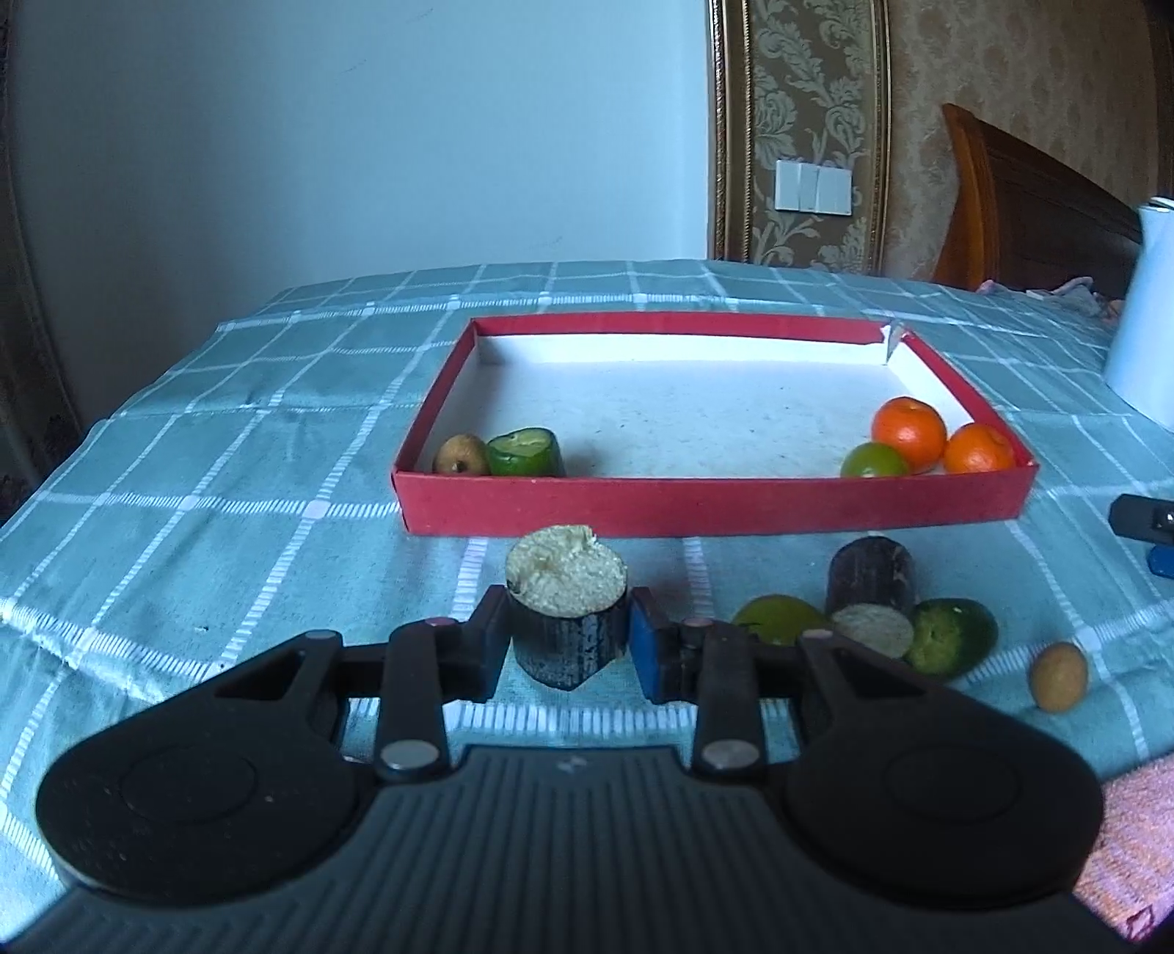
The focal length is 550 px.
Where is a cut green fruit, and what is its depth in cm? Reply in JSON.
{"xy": [524, 451], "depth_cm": 22.5}
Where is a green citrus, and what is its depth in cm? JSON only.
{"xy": [875, 461], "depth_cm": 21.6}
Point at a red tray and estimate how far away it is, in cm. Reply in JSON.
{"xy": [705, 505], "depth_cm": 21.2}
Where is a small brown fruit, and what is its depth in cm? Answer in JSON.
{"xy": [461, 455], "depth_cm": 23.5}
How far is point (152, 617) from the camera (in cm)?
18.4
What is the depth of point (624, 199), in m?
0.823
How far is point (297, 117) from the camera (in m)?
0.634
